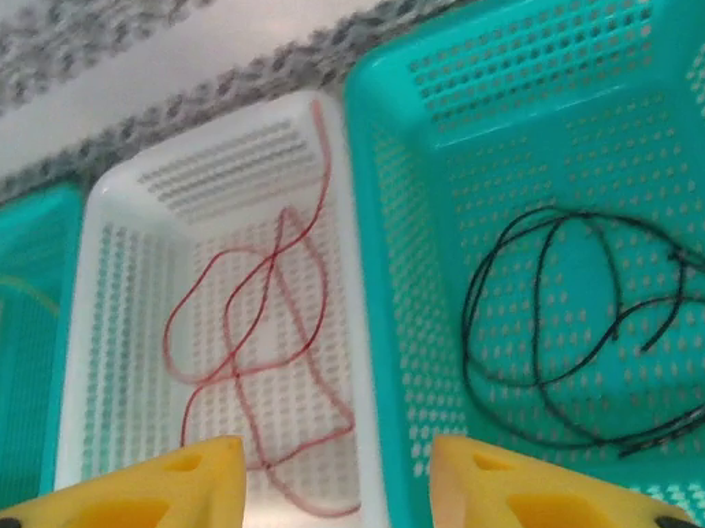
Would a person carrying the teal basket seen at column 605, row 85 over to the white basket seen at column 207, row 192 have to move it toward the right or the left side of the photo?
Left
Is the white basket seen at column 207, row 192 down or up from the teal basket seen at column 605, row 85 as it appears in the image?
Down
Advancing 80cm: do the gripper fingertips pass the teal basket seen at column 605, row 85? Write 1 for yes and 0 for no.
1
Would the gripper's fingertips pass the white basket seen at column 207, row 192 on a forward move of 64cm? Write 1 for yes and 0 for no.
1
